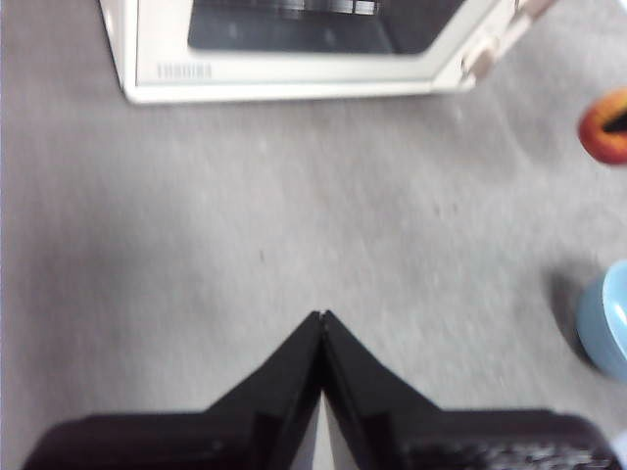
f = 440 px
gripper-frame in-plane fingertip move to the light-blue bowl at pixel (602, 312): Right: 251 millimeters, down: 134 millimeters.
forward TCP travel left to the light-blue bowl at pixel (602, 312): 246 millimeters.
